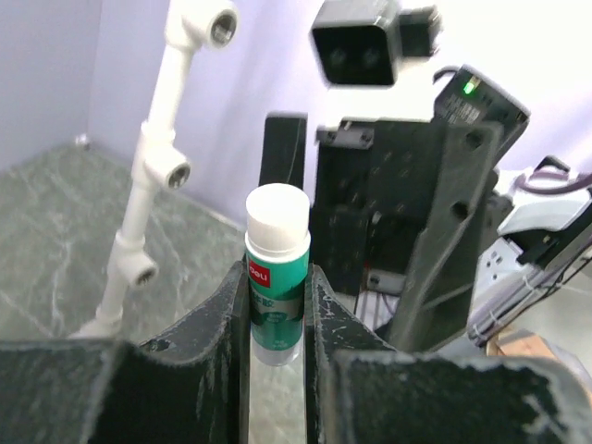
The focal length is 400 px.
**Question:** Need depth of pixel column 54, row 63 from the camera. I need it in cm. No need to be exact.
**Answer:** 73 cm

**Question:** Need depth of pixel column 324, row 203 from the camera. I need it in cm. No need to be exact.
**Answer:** 23 cm

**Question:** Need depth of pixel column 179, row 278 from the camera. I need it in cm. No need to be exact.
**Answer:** 70 cm

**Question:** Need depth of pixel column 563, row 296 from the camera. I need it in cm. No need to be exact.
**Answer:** 102 cm

